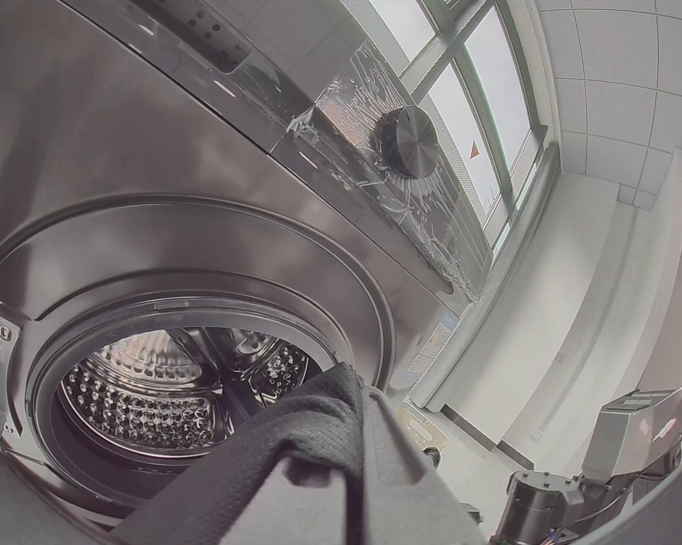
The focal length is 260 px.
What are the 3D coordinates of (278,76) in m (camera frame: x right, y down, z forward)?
(-0.036, -0.109, 0.118)

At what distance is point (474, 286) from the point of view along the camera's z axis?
35.5 centimetres

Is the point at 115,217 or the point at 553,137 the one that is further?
the point at 553,137

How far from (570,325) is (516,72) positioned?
2103 millimetres

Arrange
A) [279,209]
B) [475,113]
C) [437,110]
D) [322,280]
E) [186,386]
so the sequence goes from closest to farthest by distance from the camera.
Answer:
[279,209], [322,280], [186,386], [437,110], [475,113]

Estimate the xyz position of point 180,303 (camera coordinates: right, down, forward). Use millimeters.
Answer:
(-105, 22, 152)

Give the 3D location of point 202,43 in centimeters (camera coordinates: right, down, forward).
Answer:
(-7.4, -11.9, 9.3)

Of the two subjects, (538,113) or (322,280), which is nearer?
(322,280)

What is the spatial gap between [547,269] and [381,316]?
8.024 ft

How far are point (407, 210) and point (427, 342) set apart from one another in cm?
22.0

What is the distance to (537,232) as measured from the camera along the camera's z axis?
2.032 meters

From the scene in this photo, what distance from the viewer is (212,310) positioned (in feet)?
0.541

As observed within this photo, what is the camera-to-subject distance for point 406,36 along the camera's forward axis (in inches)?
35.36

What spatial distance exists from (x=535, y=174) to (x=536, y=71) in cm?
94.9

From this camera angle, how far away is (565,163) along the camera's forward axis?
6.420 feet

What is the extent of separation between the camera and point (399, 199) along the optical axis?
204 millimetres

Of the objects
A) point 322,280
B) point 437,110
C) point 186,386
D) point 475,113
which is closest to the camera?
point 322,280

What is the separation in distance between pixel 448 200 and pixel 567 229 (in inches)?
102.94

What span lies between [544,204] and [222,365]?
2845mm

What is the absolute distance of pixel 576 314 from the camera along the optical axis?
1679 millimetres

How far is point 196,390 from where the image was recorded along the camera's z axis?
19.90 inches

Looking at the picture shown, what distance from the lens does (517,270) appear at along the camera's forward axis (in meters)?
2.051

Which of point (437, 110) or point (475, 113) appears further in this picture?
point (475, 113)
